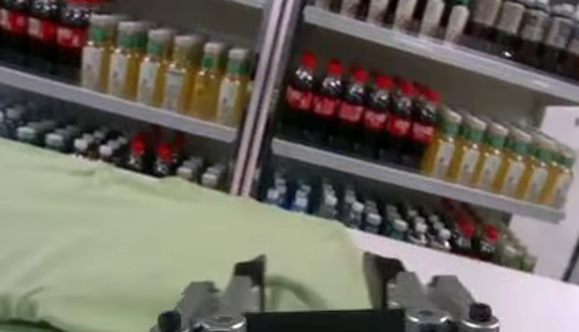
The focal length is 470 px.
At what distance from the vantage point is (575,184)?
4.429 feet

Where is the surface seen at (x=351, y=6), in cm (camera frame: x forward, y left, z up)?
(129.4, -17.0, 42.8)

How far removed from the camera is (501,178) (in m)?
1.33

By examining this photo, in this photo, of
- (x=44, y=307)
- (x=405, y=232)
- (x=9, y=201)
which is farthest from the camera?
(x=405, y=232)

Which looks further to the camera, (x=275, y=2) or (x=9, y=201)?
(x=275, y=2)

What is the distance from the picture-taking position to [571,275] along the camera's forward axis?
3.919ft

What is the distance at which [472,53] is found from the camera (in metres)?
1.29

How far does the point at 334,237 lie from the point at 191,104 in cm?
95.6

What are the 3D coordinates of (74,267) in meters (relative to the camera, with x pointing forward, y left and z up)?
(0.294, 0.130, -0.062)

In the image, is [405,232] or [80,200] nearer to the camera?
[80,200]

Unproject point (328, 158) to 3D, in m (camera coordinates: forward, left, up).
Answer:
(1.302, -0.110, 0.018)

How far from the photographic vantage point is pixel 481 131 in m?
1.29

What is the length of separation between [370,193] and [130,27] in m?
0.86

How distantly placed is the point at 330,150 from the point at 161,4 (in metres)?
0.73

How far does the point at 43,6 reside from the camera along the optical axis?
1294mm

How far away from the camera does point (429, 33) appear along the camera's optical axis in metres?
1.30

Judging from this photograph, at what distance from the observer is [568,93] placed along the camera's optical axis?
129.5cm

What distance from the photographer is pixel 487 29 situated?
1.29 metres

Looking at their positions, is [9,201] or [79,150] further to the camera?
[79,150]

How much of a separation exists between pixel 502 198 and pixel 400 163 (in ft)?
1.02

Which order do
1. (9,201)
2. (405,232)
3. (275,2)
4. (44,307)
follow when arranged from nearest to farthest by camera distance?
(44,307) → (9,201) → (275,2) → (405,232)

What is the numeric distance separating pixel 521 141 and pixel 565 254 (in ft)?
1.24

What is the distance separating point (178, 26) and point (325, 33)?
1.533ft
